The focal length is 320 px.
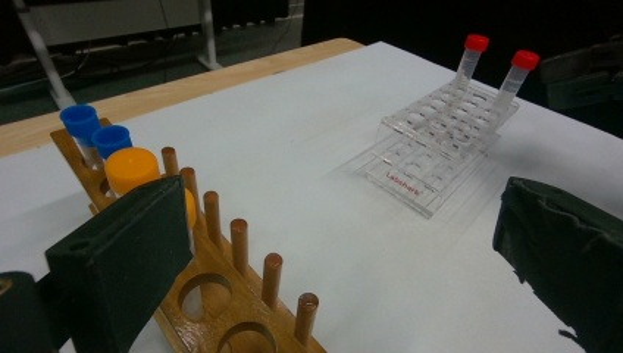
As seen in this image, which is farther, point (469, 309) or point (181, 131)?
point (181, 131)

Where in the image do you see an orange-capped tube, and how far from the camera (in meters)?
(134, 168), 0.137 meters

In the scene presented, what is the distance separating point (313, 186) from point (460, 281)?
0.156 m

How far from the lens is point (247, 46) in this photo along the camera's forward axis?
2141 mm

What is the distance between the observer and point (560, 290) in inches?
2.66

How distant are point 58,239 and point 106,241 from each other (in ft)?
0.830

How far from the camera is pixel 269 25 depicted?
2484mm

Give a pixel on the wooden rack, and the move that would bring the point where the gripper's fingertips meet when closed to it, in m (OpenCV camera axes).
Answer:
[222, 294], offset (-0.051, 0.047, 0.035)

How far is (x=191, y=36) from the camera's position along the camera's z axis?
2.161 meters

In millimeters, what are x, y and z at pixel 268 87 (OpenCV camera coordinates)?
(-63, -131, 468)

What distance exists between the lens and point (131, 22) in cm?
149.5

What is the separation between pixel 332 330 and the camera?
0.219 meters

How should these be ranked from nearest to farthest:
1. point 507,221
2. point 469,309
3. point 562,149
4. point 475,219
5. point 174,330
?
point 507,221, point 174,330, point 469,309, point 475,219, point 562,149

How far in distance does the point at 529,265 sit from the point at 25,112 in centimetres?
184.9

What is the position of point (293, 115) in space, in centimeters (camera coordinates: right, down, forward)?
(-2.4, -8.0, 41.7)

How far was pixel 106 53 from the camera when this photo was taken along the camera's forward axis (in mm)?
1853

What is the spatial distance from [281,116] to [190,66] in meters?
1.645

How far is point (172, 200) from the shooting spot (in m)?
0.077

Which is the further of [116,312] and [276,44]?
[276,44]
